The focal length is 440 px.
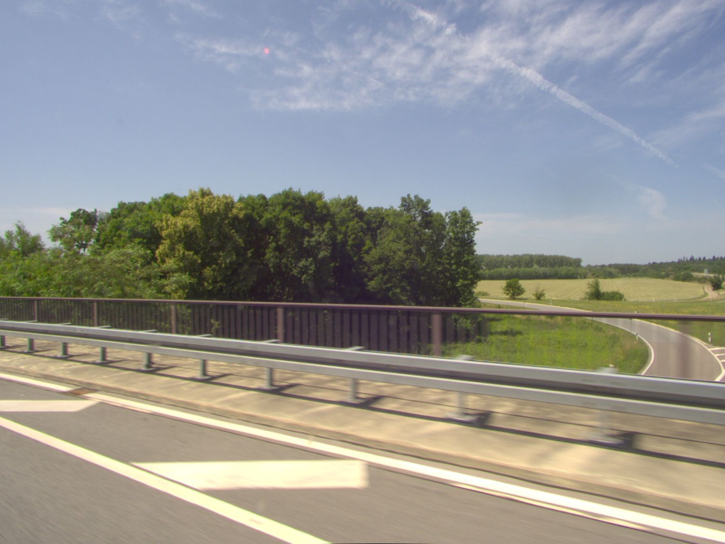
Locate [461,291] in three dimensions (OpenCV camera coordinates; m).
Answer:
(12.71, 2.37, 56.29)

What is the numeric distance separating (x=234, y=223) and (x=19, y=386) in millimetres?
31137

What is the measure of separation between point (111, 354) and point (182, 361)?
6.40 feet

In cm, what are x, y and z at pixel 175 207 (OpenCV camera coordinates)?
(-1732, -575, 4185)

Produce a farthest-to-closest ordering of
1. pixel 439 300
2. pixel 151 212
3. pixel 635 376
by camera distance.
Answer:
pixel 439 300 → pixel 151 212 → pixel 635 376

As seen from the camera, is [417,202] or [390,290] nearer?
[390,290]

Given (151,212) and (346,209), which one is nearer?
(151,212)

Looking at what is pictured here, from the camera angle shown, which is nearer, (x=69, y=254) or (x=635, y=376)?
(x=69, y=254)

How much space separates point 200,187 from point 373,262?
1634 cm

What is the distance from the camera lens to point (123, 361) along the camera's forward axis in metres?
7.93

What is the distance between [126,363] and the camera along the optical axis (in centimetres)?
779

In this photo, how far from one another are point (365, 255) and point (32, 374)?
3649cm

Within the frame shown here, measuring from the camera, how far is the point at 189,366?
24.1 feet

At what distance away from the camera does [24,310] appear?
11635 mm

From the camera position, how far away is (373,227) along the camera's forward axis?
5337 centimetres

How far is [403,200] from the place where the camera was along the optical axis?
49.6m

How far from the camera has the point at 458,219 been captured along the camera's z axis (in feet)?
183

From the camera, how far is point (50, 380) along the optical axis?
23.0ft

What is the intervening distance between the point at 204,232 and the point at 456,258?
36.7 metres

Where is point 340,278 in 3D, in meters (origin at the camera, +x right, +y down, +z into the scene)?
(-2.29, 0.61, 47.53)

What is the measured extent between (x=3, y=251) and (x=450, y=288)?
44.2 metres

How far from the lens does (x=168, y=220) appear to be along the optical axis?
116 ft

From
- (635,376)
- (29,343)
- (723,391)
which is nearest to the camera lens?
(29,343)
